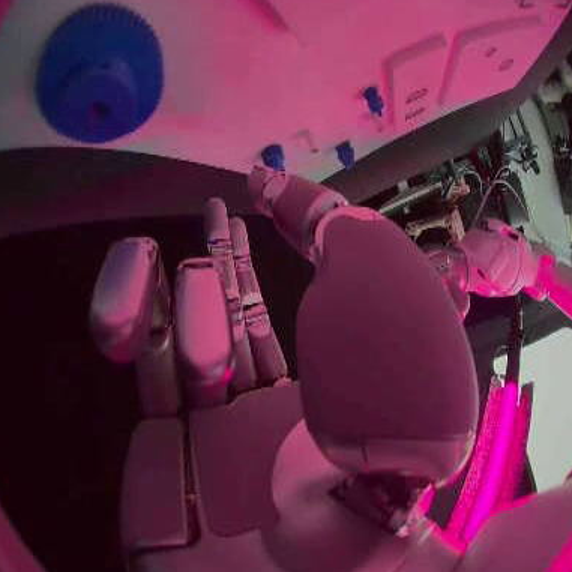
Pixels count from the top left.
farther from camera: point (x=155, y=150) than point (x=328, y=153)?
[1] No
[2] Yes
[1] No
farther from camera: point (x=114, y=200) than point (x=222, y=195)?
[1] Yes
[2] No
[2] No
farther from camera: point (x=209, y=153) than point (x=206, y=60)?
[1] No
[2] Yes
[2] Yes
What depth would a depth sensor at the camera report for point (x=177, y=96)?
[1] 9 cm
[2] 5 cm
[1] 9 cm
